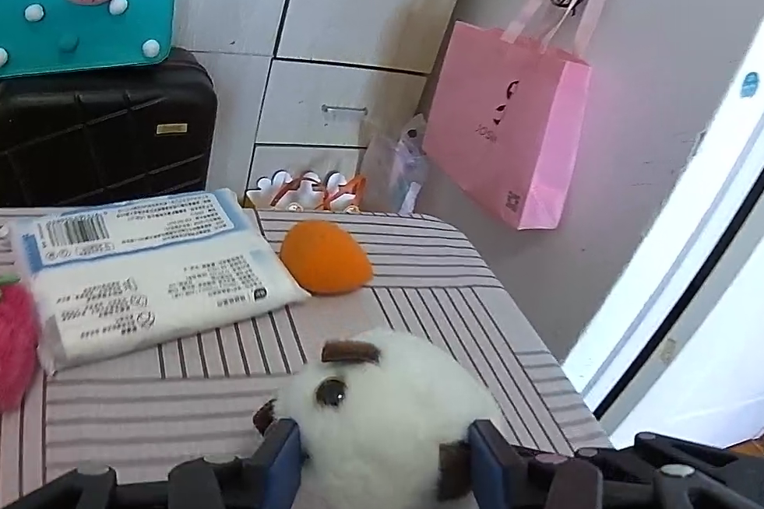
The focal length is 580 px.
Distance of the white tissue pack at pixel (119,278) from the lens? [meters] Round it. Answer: 0.25 m
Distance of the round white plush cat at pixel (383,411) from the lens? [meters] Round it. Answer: 0.15 m
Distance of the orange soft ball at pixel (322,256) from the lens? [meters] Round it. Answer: 0.30 m
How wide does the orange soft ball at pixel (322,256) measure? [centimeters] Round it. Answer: 4 cm
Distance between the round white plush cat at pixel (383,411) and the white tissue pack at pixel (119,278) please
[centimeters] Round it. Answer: 16 cm
